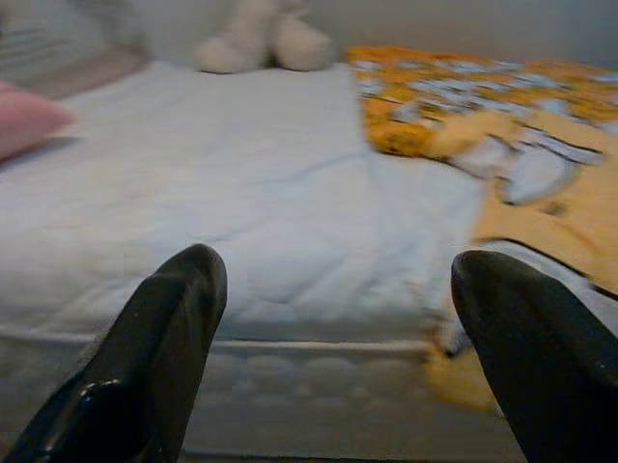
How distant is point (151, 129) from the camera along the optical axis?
80.6 cm

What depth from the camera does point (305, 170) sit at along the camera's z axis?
61.1 centimetres

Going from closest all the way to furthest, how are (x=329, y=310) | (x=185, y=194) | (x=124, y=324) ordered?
1. (x=124, y=324)
2. (x=329, y=310)
3. (x=185, y=194)

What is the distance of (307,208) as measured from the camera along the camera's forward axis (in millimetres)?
515

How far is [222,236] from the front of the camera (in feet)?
1.560

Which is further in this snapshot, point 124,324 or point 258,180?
point 258,180

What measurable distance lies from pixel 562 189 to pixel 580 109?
450 millimetres

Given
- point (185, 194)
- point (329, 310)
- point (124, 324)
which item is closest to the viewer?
point (124, 324)

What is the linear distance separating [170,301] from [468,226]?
458 millimetres

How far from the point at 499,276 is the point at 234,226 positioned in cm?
43.0

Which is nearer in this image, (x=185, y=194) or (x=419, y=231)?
(x=419, y=231)

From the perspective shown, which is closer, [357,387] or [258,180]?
[357,387]

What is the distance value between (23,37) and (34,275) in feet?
2.612

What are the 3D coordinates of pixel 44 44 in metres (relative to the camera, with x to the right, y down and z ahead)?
(-0.674, -0.471, 0.995)

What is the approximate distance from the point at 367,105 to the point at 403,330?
58.3 centimetres

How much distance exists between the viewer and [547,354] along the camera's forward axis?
0.066 meters

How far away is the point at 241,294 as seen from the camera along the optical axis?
0.430 meters

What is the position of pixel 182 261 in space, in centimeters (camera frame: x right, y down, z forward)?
(-2.8, 0.7, 8.5)

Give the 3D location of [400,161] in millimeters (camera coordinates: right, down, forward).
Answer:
(147, -109, 632)

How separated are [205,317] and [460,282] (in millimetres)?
63

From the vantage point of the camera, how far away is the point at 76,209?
1.701ft

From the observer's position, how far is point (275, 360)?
1.458 feet

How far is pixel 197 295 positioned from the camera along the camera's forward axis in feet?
0.260
